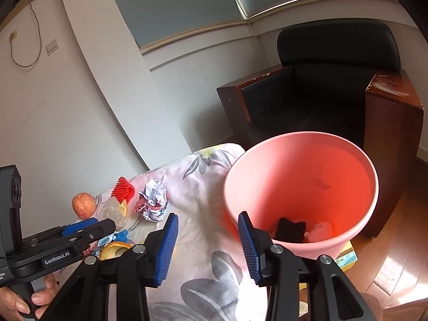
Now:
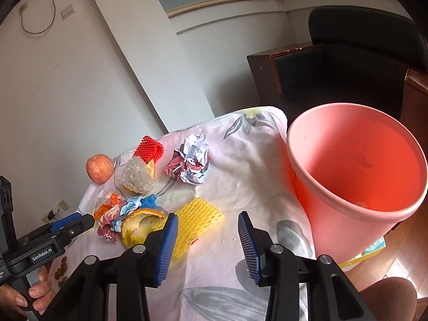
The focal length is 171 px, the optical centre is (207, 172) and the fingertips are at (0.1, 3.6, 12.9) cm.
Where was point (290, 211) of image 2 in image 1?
[223, 243]
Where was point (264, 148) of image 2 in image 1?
[212, 187]
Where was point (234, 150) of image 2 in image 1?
[189, 190]
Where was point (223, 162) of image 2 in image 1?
[179, 202]
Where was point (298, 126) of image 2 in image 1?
[241, 164]
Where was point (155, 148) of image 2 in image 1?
[127, 189]
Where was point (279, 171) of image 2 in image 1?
[219, 209]
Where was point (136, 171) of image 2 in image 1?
[111, 210]
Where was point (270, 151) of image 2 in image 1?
[215, 191]
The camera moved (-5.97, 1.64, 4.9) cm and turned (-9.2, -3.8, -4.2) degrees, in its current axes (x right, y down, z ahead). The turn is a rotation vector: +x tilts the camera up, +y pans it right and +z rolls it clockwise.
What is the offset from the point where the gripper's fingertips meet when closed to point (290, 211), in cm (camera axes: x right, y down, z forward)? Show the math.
In image 1: (223, 243)
Lens distortion: too large to triangulate
Estimated depth ≈ 16.4 cm
Right of the camera ≈ 8.9 cm
Down from the camera ≈ 4.2 cm
Offset = (right, down, depth) - fingertips = (8.9, 4.2, 16.4) - (0.1, 3.6, 12.9) = (8.8, 0.6, 3.5) cm
Would the fingertips close on that exact spot? no
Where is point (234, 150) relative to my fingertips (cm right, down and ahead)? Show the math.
In image 1: (189, 190)
Lens distortion: small
Without the rotation = (189, 190) rotated by (9.2, 3.8, 4.2) degrees = (200, 162)
Parallax in x = 200 - 234 = -34 px
Pixels from centre = 200 - 207 = -7 px
Depth = (focal length × move right - pixels from centre × move ahead) / parallax = (171 × (-5.97) - (-7) × 4.9) / (-34) = (-1020.87 - (-34.3)) / (-34) = -986.57 / (-34) = 29.0 cm
Right of the camera = (x - centre x) × depth / focal length = (234 - 207) × 29.0 / 171 = 4.6 cm
Down from the camera = (y - centre y) × depth / focal length = (150 - 172) × 29.0 / 171 = -3.7 cm
Offset = (right, down, depth) - fingertips = (4.6, -3.7, 29.0) - (0.1, 3.6, 12.9) = (4.5, -7.3, 16.1) cm
Would the fingertips close on that exact spot? no
